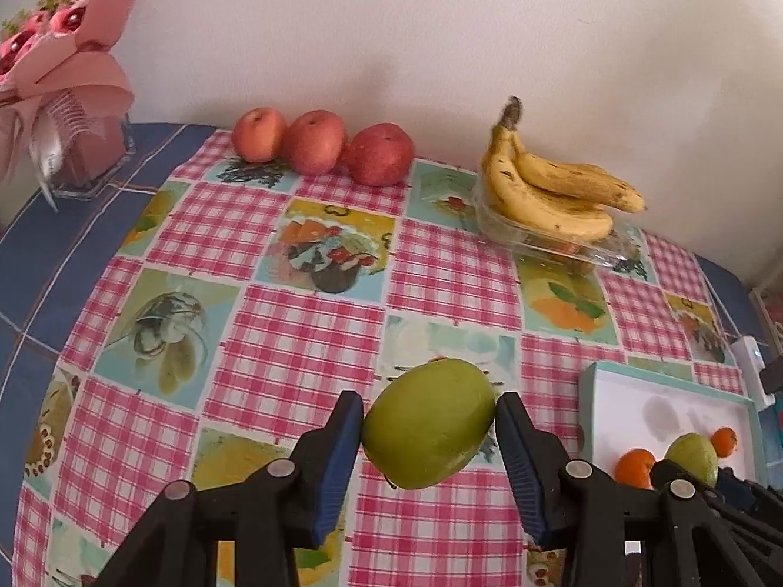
gripper aperture needed for the green pear (millimetres)? Number only. Answer: 49
Where along the depth axis is the green pear, counting from the camera (millimetres)? Number only. Answer: 106
